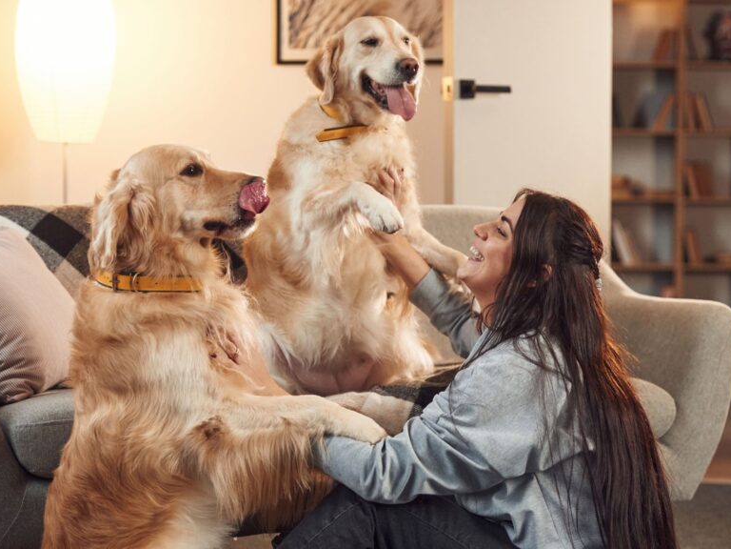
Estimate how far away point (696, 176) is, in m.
6.828
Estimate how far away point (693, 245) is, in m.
6.859
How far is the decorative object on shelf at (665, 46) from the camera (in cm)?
675.0
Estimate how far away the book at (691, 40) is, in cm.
687.5
